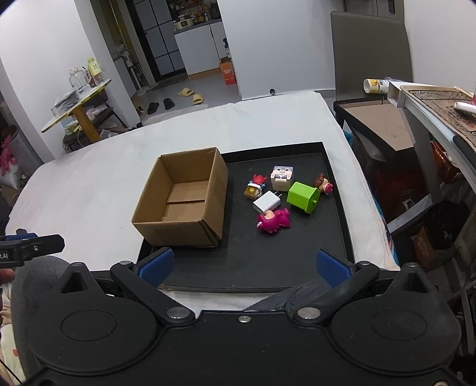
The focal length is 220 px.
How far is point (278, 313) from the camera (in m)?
0.057
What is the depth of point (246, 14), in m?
1.147
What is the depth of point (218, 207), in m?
0.411
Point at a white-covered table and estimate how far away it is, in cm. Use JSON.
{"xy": [89, 184], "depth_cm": 69.4}
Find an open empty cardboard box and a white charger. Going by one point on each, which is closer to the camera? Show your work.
Open empty cardboard box: at (181, 199), depth ≈ 50.5 cm
White charger: at (266, 202), depth ≈ 44.0 cm
Depths: 44.0 < 50.5
Answer: white charger
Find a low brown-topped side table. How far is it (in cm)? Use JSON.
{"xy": [383, 125], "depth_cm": 58.8}
